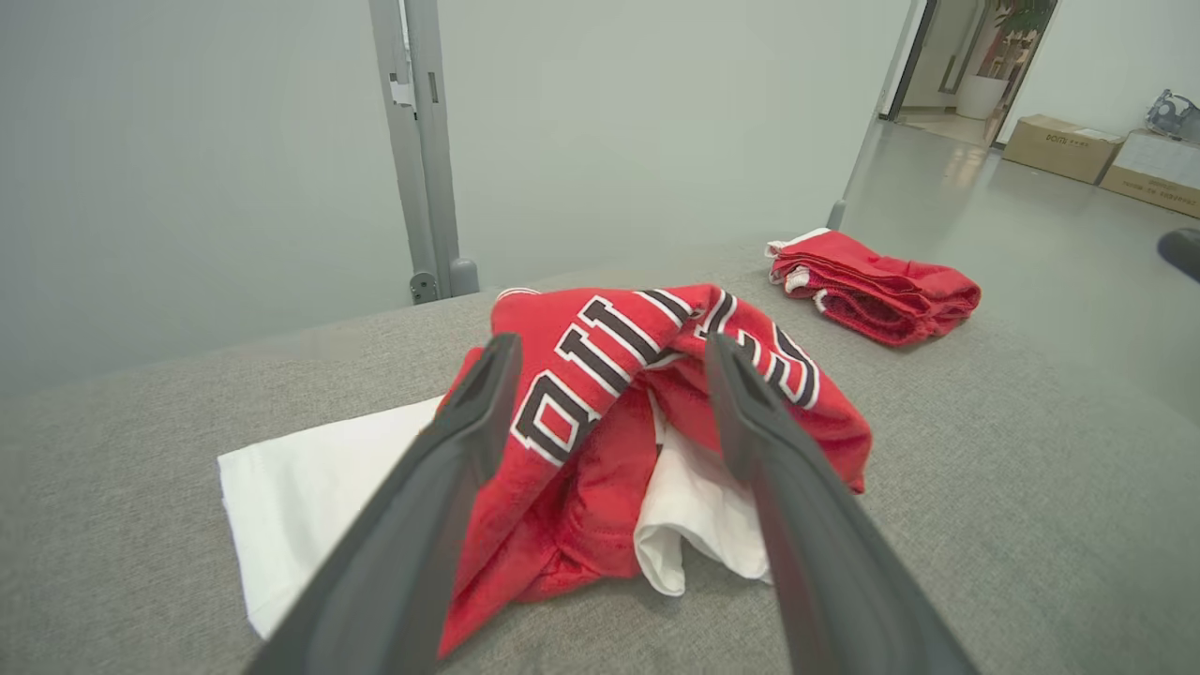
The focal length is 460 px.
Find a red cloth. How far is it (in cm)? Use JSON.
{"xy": [897, 298], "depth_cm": 35.7}
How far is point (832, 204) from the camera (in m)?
1.141
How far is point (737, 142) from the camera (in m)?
0.889
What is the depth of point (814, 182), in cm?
106.6
